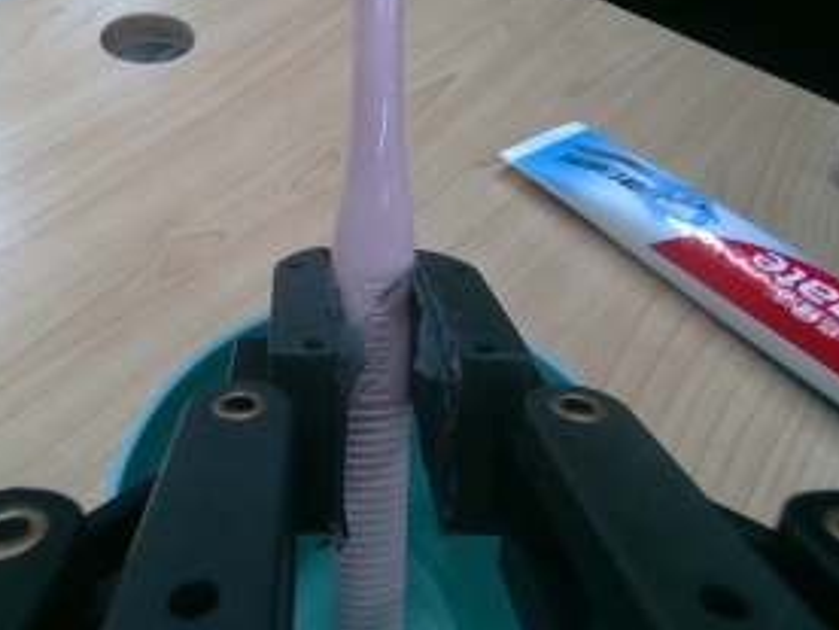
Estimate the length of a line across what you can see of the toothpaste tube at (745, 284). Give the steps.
Real span ≈ 3.6 cm
Edges: (724, 317), (776, 238)
Span in the image = √((776 - 724)² + (317 - 238)²) = 95 px
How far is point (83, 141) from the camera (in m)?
0.29
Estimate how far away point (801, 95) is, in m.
0.38
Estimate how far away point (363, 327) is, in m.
0.10
